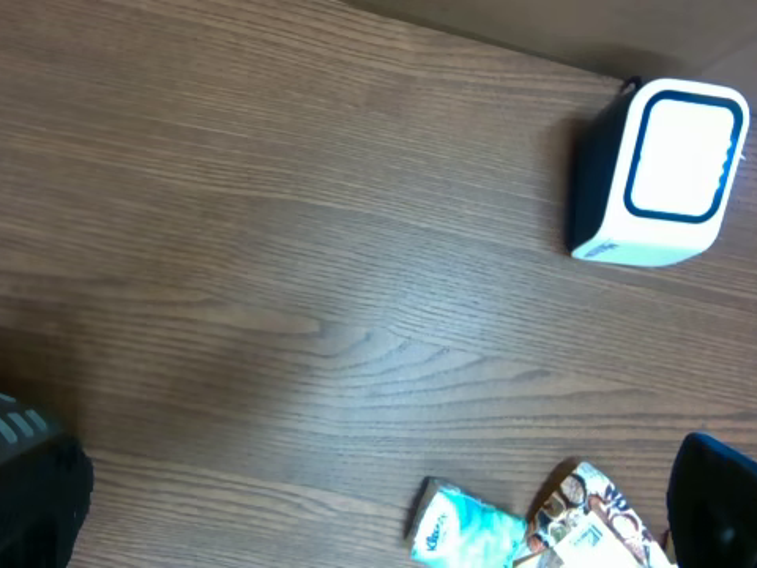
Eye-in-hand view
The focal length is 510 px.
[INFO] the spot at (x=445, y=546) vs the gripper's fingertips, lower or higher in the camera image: lower
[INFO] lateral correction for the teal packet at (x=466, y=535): right
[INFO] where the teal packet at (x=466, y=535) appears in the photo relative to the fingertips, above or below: below
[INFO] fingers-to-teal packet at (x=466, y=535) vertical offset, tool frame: down: 0.246 meters
